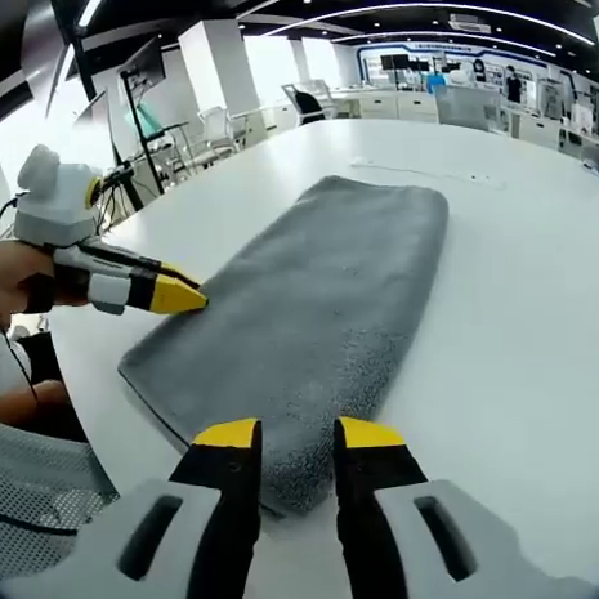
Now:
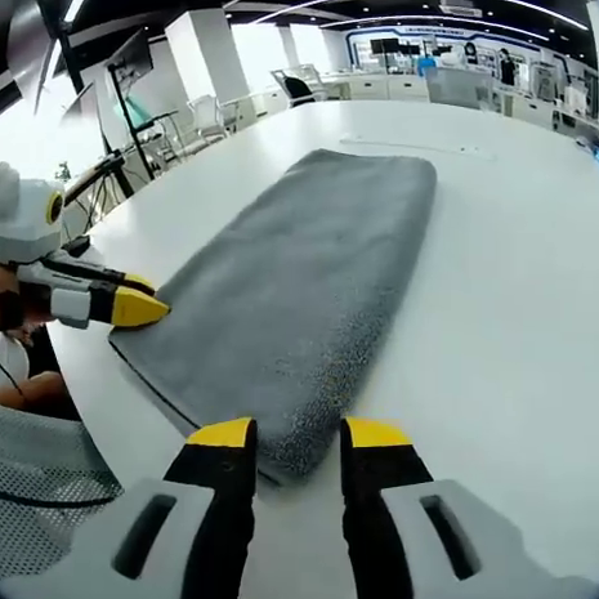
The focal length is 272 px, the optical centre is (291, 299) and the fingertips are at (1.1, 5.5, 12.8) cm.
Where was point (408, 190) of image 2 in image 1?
[421, 224]
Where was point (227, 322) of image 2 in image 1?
[237, 358]
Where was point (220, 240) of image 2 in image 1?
[230, 269]
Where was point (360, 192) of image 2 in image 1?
[372, 225]
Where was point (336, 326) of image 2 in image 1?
[346, 372]
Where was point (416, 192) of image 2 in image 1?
[428, 227]
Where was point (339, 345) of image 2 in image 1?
[349, 391]
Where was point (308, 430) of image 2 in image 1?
[317, 472]
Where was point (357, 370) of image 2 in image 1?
[365, 411]
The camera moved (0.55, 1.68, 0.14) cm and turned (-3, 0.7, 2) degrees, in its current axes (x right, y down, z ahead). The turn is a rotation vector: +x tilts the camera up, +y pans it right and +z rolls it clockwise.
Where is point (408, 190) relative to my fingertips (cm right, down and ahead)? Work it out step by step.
In image 1: (421, 224)
Lens distortion: too large to triangulate
Depth by eye ≈ 24.8 cm
Right of the camera ≈ 12.2 cm
Down from the camera ≈ -11.4 cm
Offset = (right, down, depth) − fingertips = (12.2, -11.4, 24.8) − (1.1, 5.5, 12.8) = (11.1, -16.9, 12.0) cm
If I closed now, would that point be between the fingertips? no
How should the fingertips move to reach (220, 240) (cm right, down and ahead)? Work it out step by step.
In image 1: (230, 269)
Lens distortion: too large to triangulate
Depth by eye ≈ 25.1 cm
Right of the camera ≈ -6.8 cm
Down from the camera ≈ -5.7 cm
Offset = (right, down, depth) − fingertips = (-6.8, -5.7, 25.1) − (1.1, 5.5, 12.8) = (-7.9, -11.2, 12.3) cm
If I closed now, would that point be between the fingertips? no
